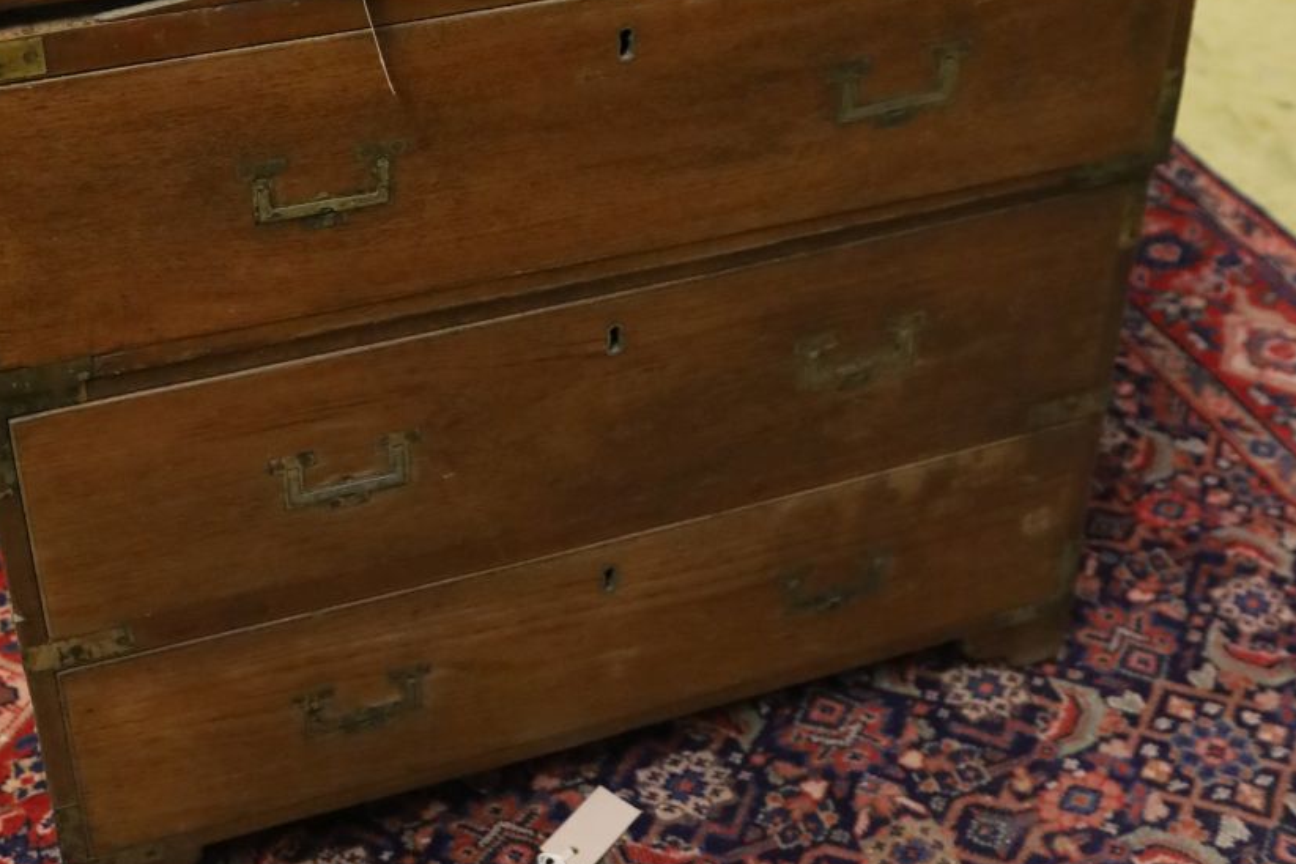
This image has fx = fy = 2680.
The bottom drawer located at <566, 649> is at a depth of 6 ft.
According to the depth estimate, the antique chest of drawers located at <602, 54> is 5 ft from the camera.
